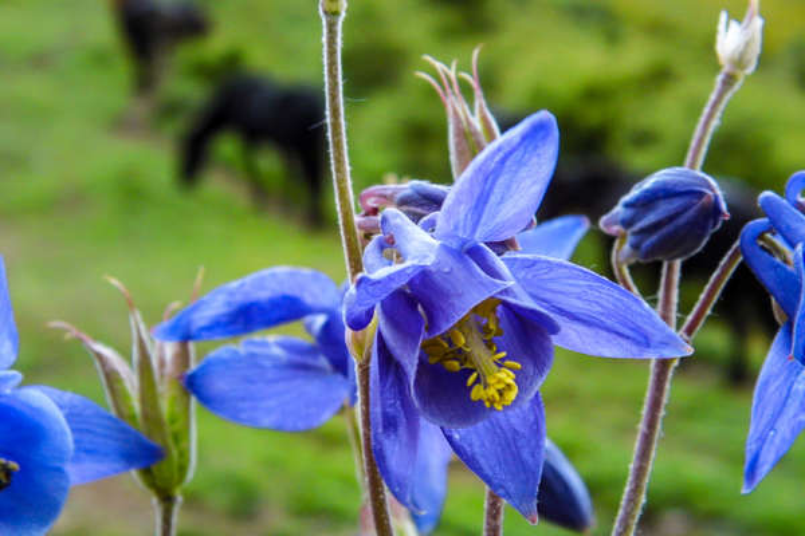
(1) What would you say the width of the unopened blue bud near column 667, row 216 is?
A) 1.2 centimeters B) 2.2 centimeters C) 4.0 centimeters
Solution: A) 1.2 centimeters
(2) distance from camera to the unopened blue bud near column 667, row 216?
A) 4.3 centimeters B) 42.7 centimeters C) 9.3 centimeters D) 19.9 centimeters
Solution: D) 19.9 centimeters
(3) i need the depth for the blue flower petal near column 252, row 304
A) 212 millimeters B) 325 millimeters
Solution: A) 212 millimeters
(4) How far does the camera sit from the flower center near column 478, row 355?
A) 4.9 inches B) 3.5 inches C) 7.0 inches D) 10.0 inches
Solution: C) 7.0 inches
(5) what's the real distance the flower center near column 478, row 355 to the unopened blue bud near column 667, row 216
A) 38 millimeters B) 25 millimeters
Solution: A) 38 millimeters
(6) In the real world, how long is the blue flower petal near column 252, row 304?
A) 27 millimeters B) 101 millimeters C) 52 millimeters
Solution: A) 27 millimeters
